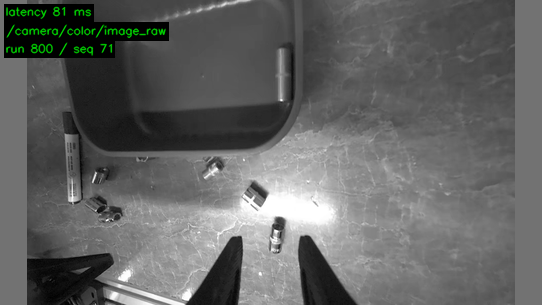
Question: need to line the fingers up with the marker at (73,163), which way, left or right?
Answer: Left.

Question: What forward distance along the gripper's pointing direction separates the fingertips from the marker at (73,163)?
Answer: 17.3 centimeters.

